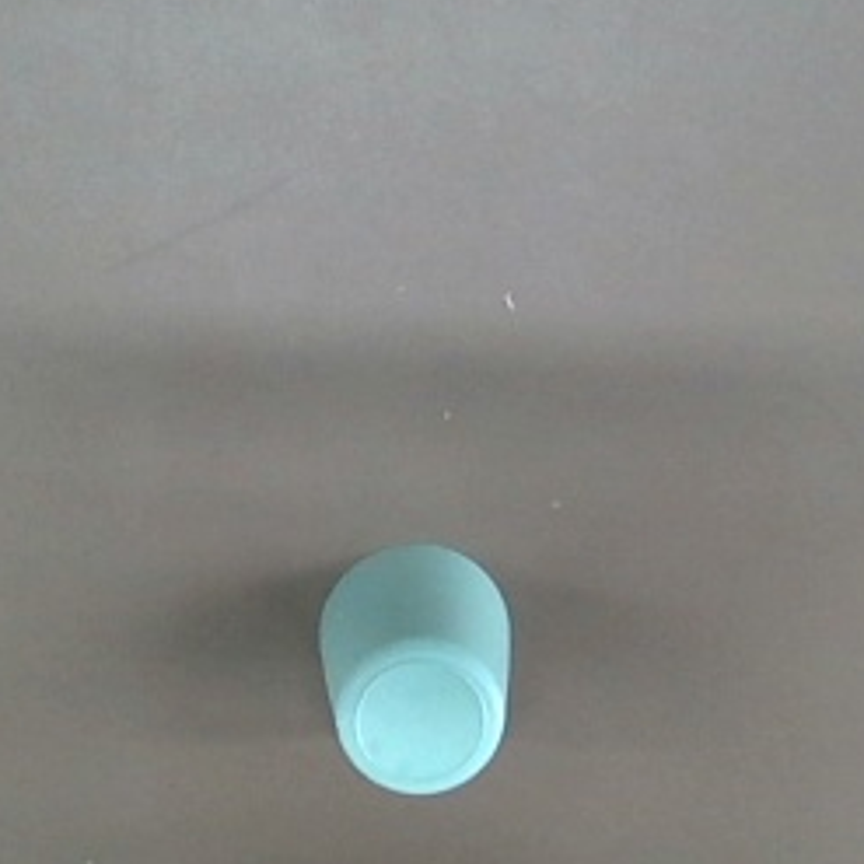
What's the camera's distance to the light blue cup at (414, 631)? Answer: 45.4 cm
For a two-finger grasp, how wide is the light blue cup at (414, 631)? Answer: 6.2 cm
